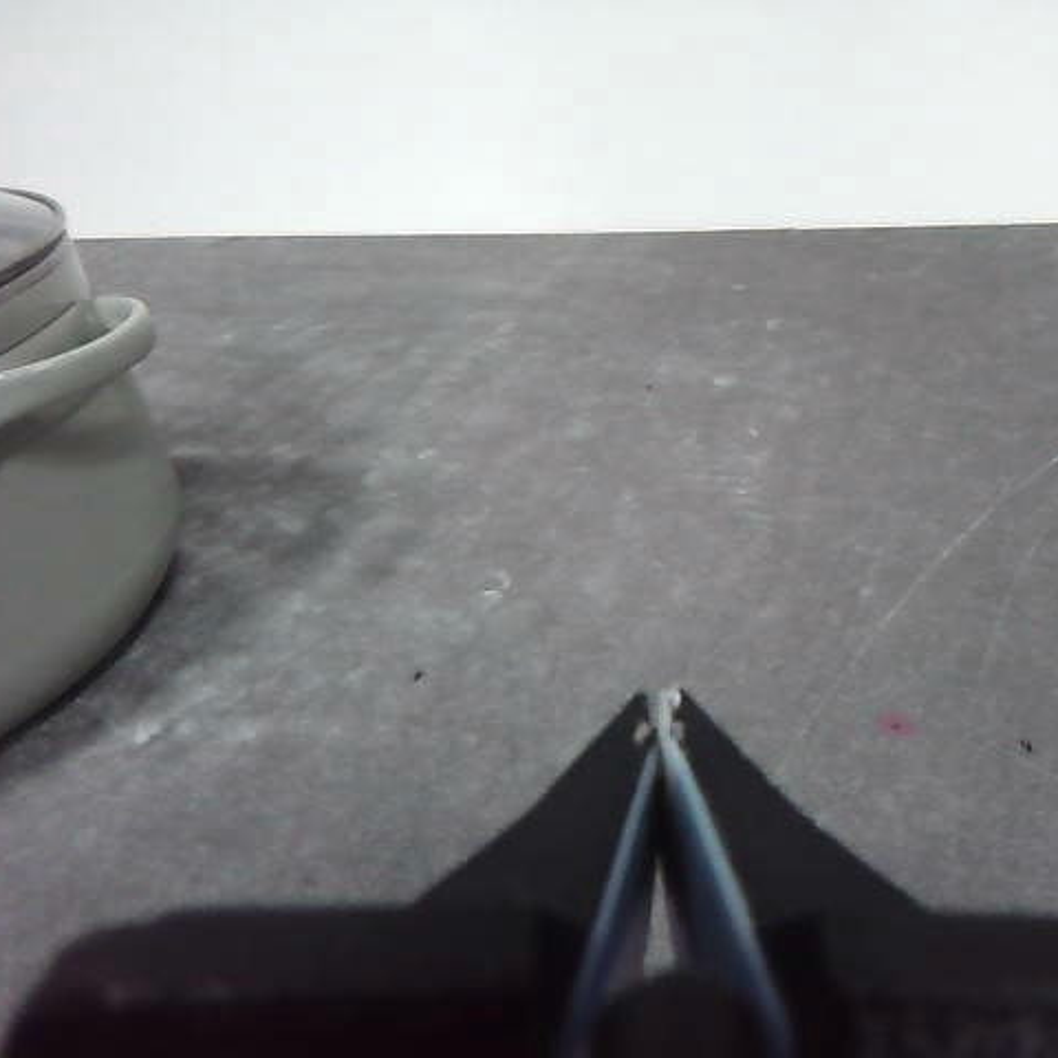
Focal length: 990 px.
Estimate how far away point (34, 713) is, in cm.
32.1
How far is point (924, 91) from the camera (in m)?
0.686
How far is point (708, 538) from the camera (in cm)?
39.7
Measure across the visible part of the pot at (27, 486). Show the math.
Physical size: about 16.8 cm
Opposite edges: (59, 208), (59, 699)
Apparent size = 699 - 208 = 491 px
